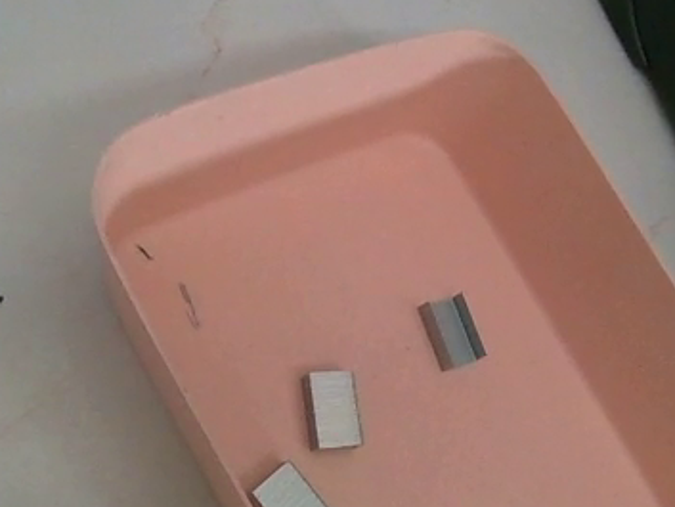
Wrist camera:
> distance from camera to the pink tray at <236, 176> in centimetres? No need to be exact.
It's roughly 21 centimetres from the lens.
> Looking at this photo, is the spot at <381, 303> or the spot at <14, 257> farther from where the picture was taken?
The spot at <381, 303> sits farther back.
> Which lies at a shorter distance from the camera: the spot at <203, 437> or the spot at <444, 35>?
The spot at <203, 437> is closer to the camera.
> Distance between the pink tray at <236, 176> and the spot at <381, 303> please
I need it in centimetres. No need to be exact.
Around 5 centimetres.
